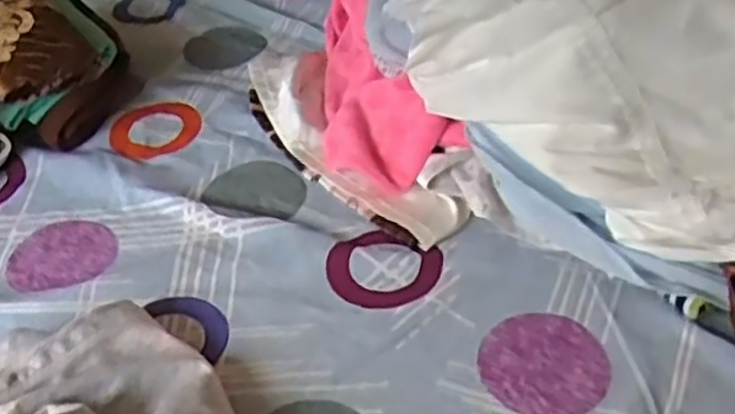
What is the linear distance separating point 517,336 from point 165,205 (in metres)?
0.330

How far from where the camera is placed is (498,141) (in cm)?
67.2

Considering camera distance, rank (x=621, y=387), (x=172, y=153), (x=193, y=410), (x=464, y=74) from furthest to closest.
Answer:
(x=172, y=153)
(x=464, y=74)
(x=621, y=387)
(x=193, y=410)

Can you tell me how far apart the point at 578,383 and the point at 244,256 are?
0.281m

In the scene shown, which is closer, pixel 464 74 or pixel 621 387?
pixel 621 387

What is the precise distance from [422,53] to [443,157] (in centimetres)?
9.2

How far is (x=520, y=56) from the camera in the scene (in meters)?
0.648

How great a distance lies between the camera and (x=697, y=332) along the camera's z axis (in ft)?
2.031

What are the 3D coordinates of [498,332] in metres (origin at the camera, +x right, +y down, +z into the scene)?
(0.101, 0.096, 0.634)

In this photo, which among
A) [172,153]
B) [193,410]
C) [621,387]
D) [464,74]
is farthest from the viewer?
[172,153]

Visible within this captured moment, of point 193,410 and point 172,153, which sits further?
point 172,153

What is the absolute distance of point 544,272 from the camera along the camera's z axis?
2.205ft

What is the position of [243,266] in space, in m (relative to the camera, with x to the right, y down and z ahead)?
(-0.105, 0.050, 0.670)

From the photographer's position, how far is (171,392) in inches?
22.19

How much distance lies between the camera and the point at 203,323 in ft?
2.106

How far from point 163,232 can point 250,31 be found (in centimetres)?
31.2

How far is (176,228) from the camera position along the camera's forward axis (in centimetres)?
71.2

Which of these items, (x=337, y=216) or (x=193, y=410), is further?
(x=337, y=216)

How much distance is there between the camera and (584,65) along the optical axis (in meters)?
0.631

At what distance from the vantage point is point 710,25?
629 millimetres

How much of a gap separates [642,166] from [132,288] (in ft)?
1.377

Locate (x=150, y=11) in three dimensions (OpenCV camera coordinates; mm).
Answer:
(-270, -243, 968)

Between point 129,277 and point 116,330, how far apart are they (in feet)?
0.246
